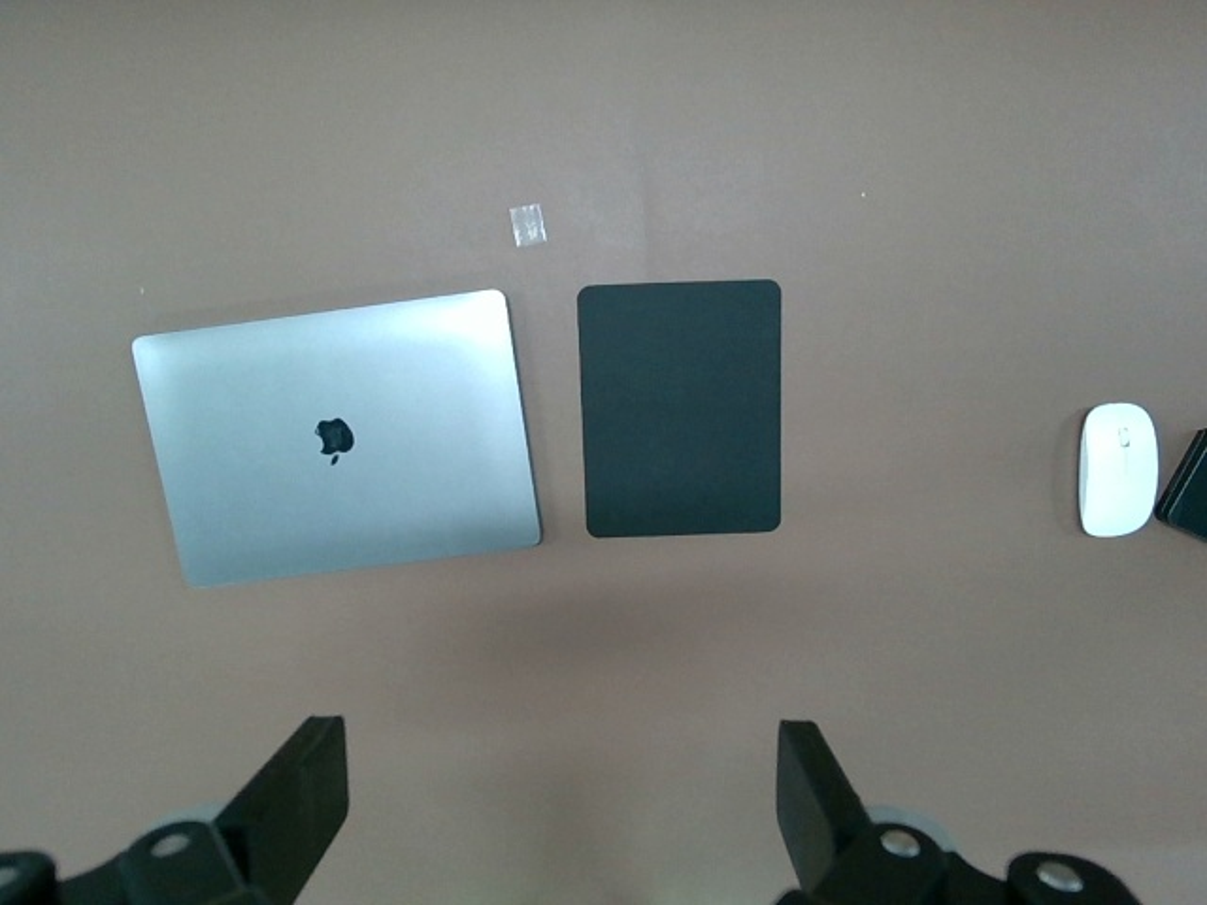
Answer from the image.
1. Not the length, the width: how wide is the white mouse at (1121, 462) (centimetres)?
6.1
